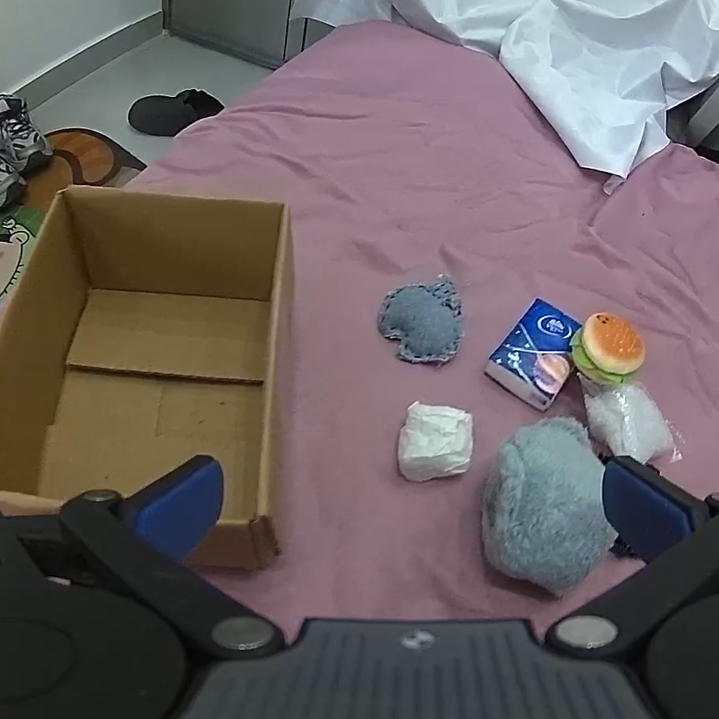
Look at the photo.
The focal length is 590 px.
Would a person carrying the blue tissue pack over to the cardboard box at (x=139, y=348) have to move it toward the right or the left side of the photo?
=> left
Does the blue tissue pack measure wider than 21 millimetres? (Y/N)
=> Y
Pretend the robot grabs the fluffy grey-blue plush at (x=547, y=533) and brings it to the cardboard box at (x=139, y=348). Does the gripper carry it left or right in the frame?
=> left
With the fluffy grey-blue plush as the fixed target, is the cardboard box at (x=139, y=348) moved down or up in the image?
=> down
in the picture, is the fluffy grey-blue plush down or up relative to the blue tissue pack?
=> down
